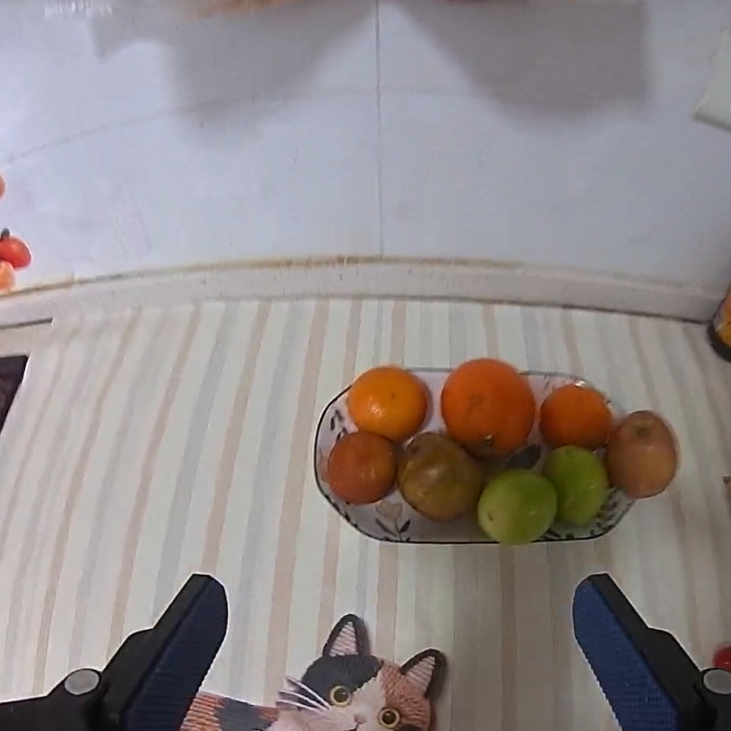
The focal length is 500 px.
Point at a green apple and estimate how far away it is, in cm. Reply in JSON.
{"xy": [517, 506], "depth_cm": 33.3}
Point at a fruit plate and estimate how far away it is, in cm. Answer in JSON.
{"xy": [386, 521], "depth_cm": 38.3}
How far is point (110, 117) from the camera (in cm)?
30.9
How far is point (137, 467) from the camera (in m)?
0.416
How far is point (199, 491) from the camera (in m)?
0.407
